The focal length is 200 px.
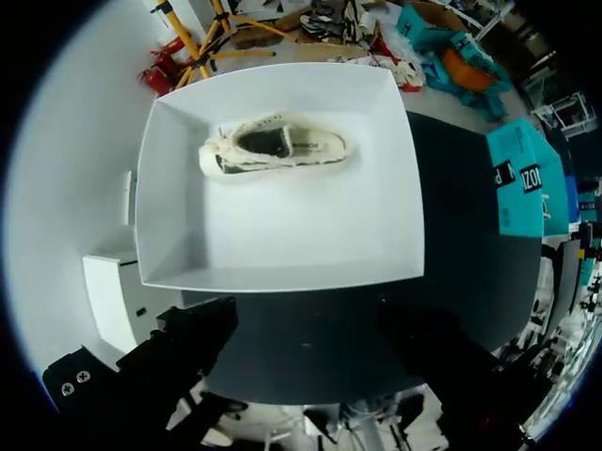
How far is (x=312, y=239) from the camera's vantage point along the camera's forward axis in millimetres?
342

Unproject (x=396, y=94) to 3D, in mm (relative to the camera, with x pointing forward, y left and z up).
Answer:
(209, -126, 191)

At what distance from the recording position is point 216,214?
34.0 cm

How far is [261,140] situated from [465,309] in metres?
0.577

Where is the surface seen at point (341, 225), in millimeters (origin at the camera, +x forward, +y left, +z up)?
(341, -61, 9)

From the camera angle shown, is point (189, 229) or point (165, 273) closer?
point (165, 273)

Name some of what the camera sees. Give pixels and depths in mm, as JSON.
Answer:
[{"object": "white shoebox", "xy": [283, 244], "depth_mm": 342}, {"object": "shoe", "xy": [274, 147], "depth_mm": 293}]

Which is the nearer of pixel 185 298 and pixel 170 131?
pixel 170 131

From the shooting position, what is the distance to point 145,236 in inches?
8.73

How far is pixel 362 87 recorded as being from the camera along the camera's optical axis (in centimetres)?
24.8

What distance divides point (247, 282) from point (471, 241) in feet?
1.550

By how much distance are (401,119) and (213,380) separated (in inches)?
25.35

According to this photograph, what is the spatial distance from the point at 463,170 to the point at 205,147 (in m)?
0.538

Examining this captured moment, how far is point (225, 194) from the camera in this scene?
1.113ft

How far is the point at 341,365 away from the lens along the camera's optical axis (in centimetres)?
34.8

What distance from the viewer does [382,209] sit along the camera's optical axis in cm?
33.0

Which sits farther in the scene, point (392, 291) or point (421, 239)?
point (392, 291)

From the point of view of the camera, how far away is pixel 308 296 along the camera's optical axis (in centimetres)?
34.5
